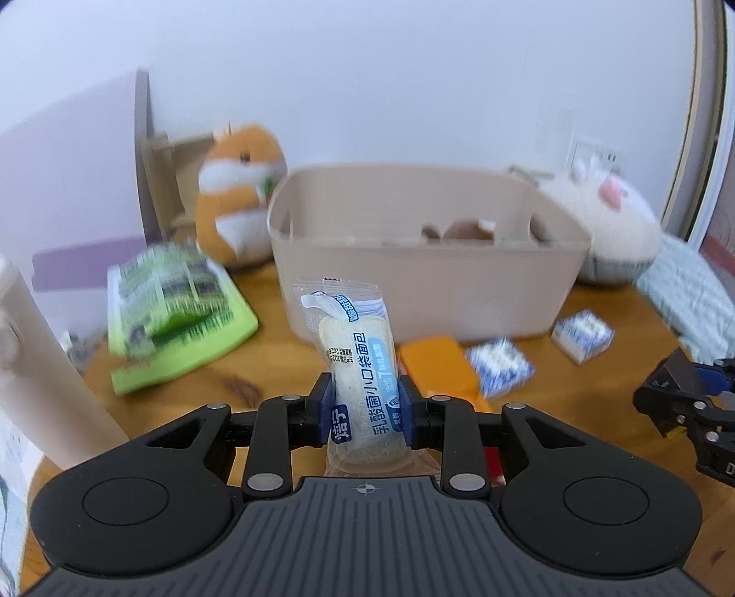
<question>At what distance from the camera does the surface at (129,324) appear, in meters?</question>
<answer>0.295</answer>
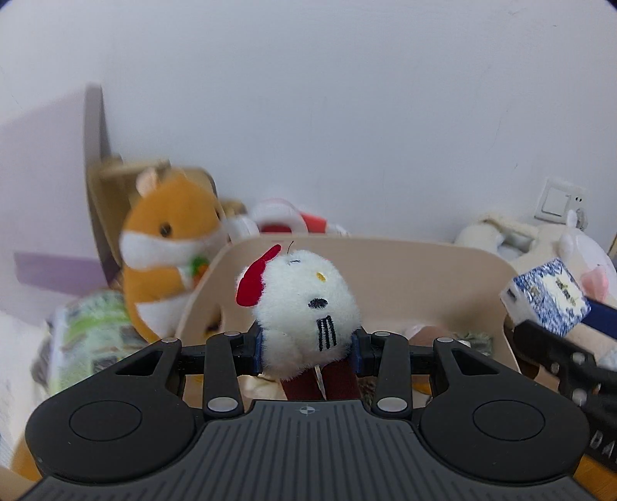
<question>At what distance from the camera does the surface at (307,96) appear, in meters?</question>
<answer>0.355</answer>
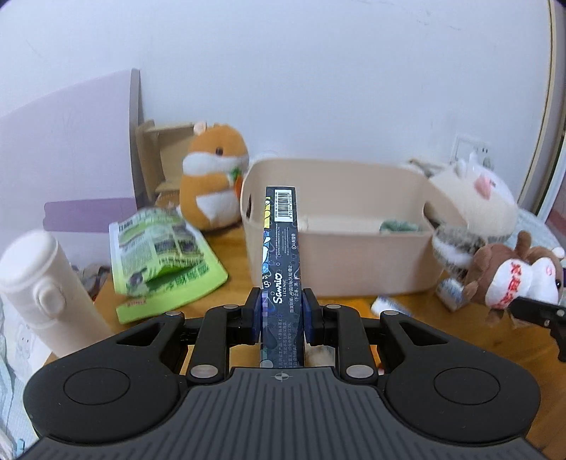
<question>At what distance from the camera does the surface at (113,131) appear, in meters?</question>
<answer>0.468</answer>
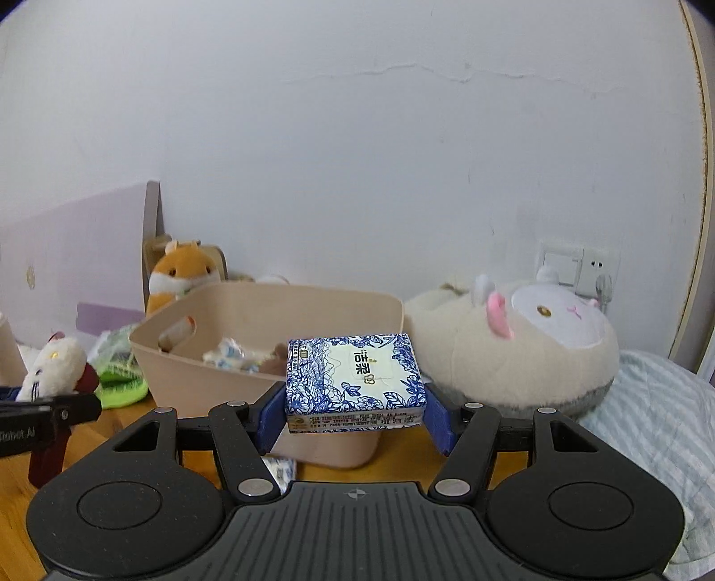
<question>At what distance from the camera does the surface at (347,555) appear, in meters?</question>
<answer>0.041</answer>
